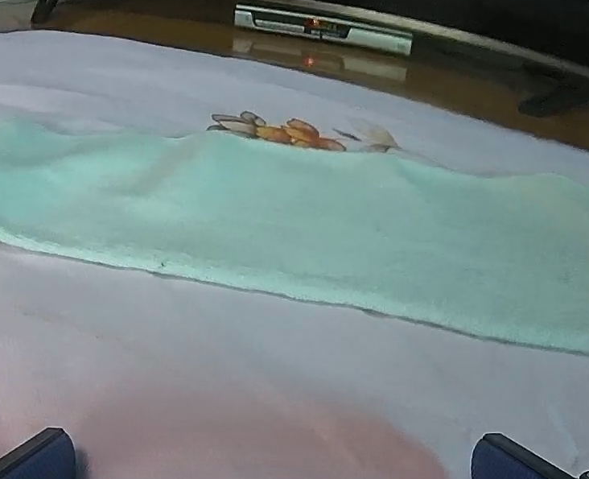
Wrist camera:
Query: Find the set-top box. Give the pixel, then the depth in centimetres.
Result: x=323, y=29, 86.0 centimetres
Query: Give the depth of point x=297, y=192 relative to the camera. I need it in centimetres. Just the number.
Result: 24.9
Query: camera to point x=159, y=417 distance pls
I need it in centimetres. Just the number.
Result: 13.9
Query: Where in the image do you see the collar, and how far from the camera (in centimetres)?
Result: Collar not found
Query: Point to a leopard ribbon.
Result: Not in view
